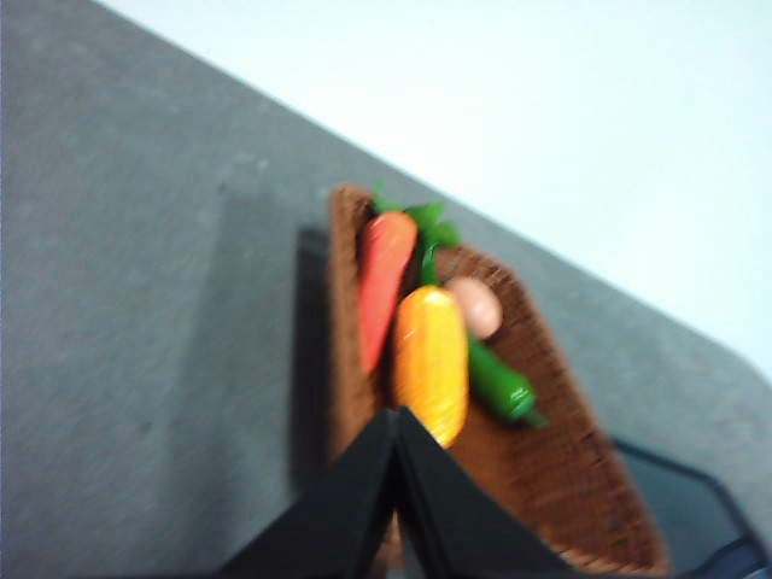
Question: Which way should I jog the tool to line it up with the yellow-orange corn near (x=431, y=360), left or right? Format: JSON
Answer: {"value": "right"}

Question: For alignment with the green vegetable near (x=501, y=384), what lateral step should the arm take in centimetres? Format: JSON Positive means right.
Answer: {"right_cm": 7.3}

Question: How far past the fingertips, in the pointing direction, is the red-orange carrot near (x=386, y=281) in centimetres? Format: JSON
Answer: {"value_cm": 25.9}

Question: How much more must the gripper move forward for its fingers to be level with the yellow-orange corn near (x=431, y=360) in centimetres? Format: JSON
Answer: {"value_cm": 19.1}

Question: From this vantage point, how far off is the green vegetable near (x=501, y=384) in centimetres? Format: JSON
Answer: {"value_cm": 38.4}

